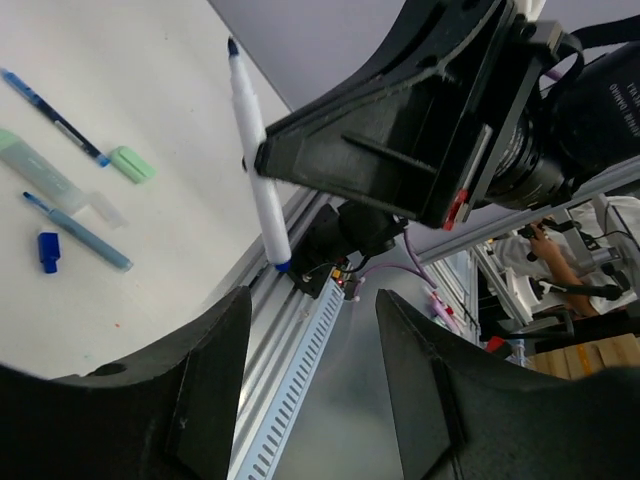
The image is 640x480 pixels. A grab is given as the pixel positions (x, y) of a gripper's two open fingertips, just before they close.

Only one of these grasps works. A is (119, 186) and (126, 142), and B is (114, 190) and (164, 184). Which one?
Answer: A

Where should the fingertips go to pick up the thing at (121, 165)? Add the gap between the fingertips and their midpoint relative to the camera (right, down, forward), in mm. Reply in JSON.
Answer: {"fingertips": [[111, 180], [139, 149]], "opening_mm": 61, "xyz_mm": [-210, -85, 415]}

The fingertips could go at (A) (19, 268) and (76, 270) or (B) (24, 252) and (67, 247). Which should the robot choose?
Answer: B

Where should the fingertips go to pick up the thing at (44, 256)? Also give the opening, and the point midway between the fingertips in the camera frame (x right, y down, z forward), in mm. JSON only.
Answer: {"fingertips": [[23, 254], [70, 253]], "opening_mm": 34, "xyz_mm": [-228, 9, 322]}

